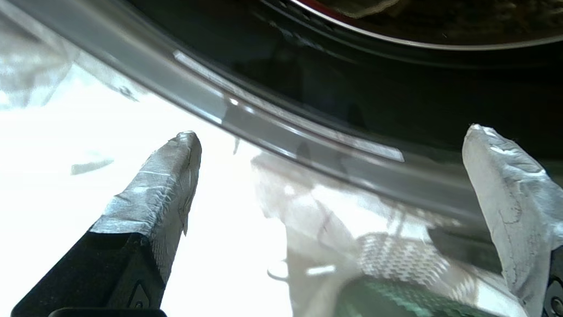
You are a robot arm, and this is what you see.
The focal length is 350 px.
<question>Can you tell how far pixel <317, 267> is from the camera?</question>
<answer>Approximately 0.65 meters.</answer>
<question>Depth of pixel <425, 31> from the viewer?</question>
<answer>Its depth is about 0.33 meters.</answer>
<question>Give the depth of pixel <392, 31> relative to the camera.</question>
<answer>Roughly 0.32 meters.</answer>
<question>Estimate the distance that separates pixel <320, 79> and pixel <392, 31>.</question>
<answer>approx 0.08 meters</answer>
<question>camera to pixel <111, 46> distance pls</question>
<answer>0.33 meters, roughly.</answer>
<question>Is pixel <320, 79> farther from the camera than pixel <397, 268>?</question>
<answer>nope</answer>
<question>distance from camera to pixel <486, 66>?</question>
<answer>Roughly 0.26 meters.</answer>
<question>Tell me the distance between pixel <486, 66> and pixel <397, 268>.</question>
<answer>I'd say 0.49 meters.</answer>
